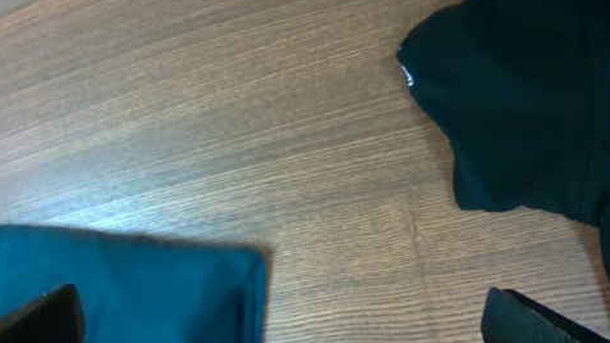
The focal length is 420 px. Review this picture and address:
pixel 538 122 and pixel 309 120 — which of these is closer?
pixel 538 122

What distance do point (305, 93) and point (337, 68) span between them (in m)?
0.031

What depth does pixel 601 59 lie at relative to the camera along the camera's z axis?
0.254 m

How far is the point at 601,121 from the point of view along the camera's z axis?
0.250 meters

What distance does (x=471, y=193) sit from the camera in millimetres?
268

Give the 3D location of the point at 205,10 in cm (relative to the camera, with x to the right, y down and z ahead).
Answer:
(-8.7, -14.0, 35.4)

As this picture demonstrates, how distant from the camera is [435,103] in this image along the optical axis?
279mm

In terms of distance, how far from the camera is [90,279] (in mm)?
329

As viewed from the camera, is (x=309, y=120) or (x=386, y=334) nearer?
(x=386, y=334)

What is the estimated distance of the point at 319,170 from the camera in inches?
11.94

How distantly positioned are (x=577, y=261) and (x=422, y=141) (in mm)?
116

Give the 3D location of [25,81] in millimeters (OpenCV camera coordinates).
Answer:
(-269, -86, 386)

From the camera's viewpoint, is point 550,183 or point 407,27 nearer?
point 550,183

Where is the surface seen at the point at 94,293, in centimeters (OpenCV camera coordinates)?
(-16.5, 9.6, 32.5)

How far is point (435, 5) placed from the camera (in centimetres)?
30.7

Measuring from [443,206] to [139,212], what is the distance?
229 millimetres

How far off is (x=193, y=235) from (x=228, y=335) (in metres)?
0.076

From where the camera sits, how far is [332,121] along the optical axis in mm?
308

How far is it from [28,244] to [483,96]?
374mm

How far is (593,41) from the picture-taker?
0.256 metres

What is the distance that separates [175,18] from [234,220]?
0.189m
